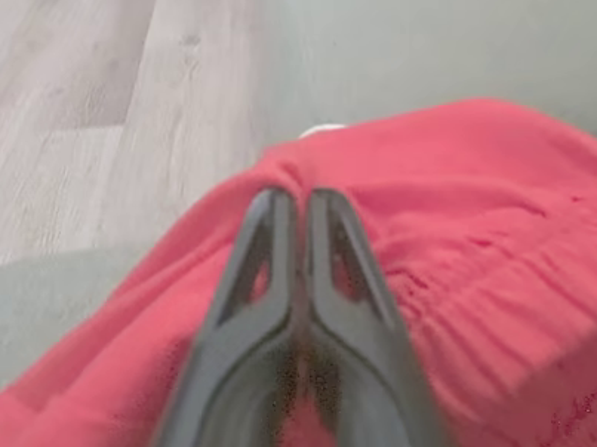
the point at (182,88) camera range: 1333 mm.
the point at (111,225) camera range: 1019 mm.
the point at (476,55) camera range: 601 mm.
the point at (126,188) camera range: 1089 mm.
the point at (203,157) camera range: 1142 mm.
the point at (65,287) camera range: 407 mm.
